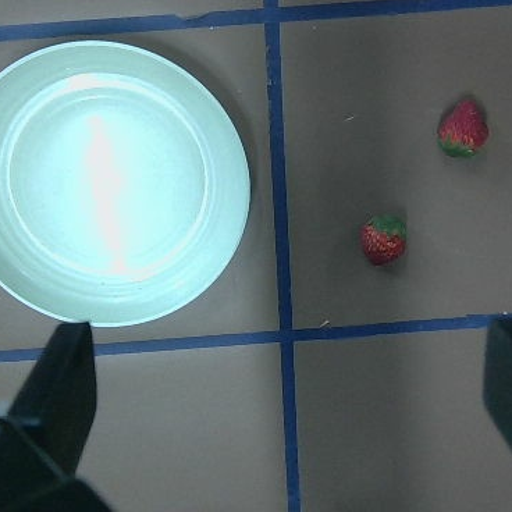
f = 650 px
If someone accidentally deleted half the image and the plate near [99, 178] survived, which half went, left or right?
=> right
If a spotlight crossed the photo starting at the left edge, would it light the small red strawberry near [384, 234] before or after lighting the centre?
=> after
